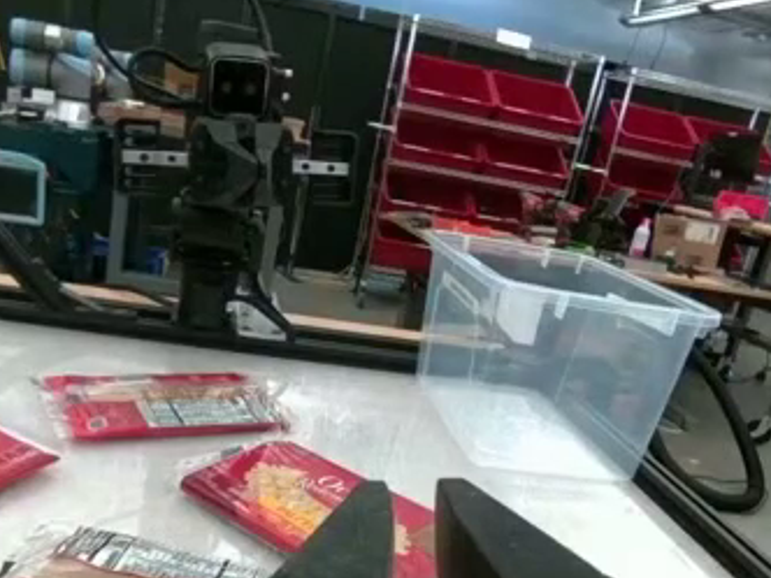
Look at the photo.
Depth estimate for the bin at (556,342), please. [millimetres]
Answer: 545 mm
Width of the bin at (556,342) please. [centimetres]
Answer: 22.1 cm
